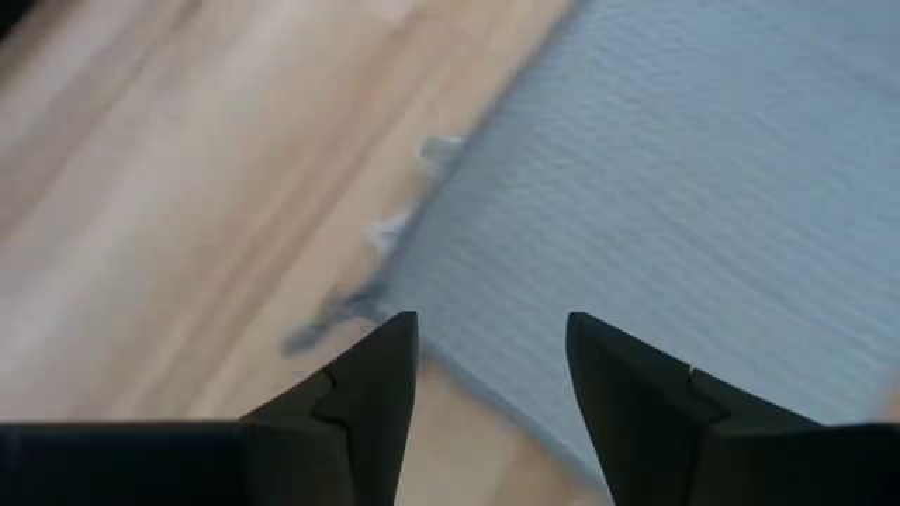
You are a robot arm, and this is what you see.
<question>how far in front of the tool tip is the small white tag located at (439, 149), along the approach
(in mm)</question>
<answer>93 millimeters</answer>
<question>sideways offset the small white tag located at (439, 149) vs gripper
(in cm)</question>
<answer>Left 1.6 centimeters</answer>
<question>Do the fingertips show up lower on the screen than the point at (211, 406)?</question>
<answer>No</answer>
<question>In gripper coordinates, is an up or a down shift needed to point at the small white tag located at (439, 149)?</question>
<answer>Up</answer>
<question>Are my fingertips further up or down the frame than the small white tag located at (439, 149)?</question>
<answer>Down</answer>
